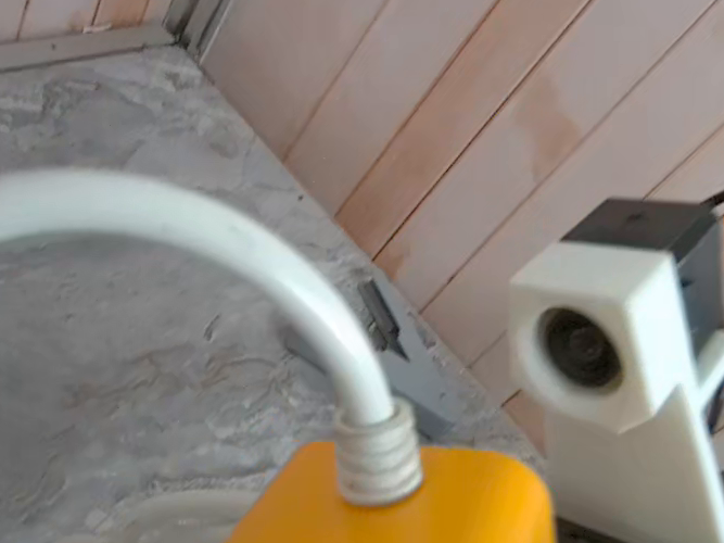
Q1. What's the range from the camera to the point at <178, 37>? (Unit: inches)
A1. 26.4

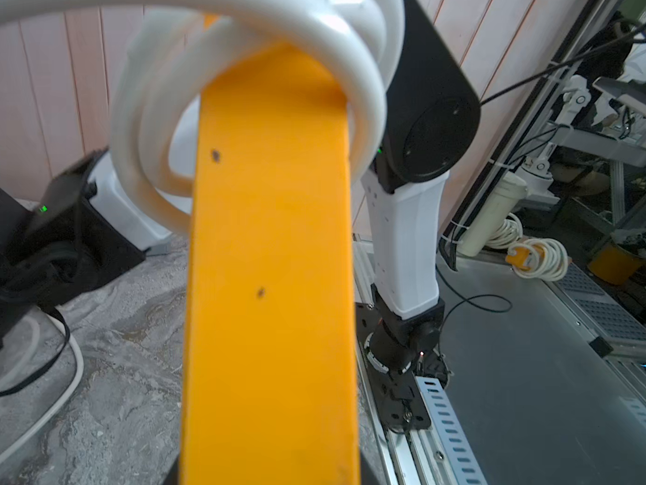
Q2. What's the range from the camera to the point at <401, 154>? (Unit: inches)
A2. 9.4

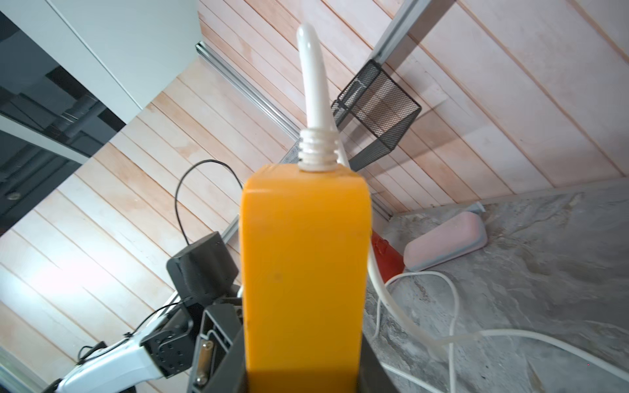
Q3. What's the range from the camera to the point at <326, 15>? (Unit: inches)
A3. 17.5

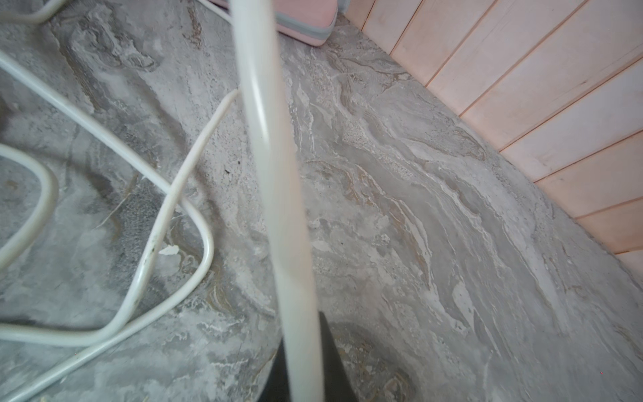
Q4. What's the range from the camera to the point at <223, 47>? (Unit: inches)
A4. 10.3

